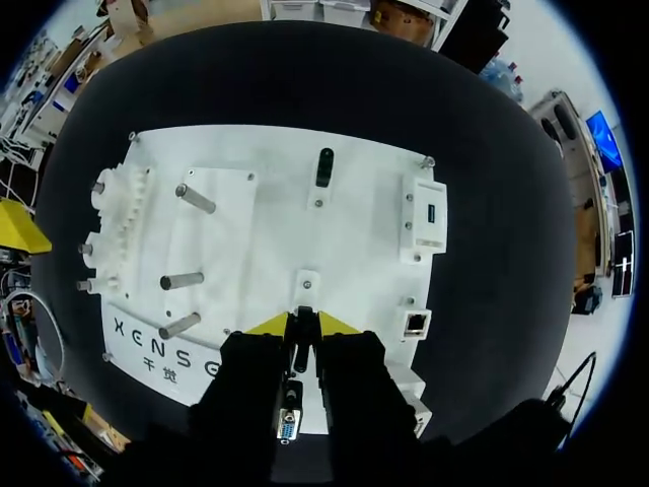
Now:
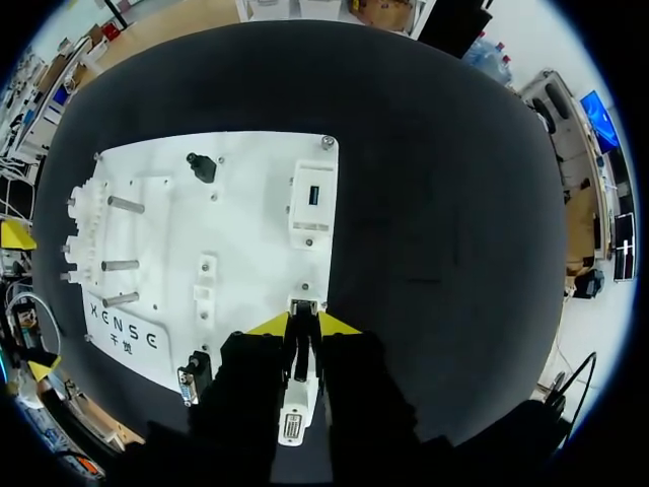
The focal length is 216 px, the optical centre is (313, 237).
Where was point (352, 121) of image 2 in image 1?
[437, 143]
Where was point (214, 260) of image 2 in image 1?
[317, 276]
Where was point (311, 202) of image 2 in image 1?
[429, 220]
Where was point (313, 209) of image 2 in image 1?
[431, 227]
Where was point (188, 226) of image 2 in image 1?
[280, 234]
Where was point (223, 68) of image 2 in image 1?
[300, 63]
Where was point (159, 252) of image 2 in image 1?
[237, 263]
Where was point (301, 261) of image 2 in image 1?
[407, 276]
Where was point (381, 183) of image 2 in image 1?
[463, 205]
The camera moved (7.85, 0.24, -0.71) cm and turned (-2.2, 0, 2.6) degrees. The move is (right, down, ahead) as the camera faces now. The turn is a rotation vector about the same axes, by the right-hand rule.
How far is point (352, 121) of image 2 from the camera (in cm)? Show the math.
Same point in image 1: (437, 143)
Lens distortion: too large to triangulate
Depth: about 16.7 cm
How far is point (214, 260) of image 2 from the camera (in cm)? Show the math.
Same point in image 1: (317, 276)
Lens distortion: too large to triangulate
Depth: about 15.1 cm
